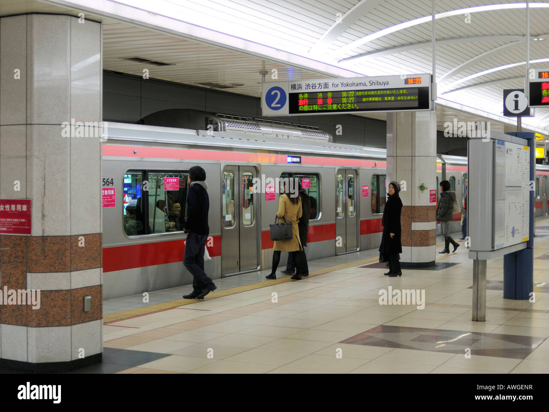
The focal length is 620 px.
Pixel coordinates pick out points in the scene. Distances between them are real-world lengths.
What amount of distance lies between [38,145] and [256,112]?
1000 cm

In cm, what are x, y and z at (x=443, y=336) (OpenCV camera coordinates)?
(175, 135, 644)

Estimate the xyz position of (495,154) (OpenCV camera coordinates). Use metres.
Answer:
(2.52, -0.59, 7.10)

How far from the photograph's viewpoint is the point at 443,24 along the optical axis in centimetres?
1079

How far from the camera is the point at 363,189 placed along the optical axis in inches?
602

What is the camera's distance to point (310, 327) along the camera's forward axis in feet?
23.0

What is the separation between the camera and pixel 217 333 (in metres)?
6.73

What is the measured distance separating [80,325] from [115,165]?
3440 millimetres

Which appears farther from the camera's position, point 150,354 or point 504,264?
point 504,264

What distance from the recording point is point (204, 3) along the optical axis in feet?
26.1

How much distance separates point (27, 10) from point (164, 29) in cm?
161

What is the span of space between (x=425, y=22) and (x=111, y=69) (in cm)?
532

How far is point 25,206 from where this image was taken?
17.5 feet

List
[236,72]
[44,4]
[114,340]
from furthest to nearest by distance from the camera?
[236,72], [114,340], [44,4]

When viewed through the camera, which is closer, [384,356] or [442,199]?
[384,356]

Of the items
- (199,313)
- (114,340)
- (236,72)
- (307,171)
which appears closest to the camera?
(114,340)

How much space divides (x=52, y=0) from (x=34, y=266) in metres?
2.21

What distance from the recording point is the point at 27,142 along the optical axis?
5.30 metres

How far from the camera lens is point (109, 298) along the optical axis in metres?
8.55

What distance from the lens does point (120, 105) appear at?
11.2 m

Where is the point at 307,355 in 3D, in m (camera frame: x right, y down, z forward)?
(0.31, 1.39, 5.77)

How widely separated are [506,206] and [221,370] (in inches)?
165

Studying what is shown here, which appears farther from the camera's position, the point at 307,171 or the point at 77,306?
the point at 307,171
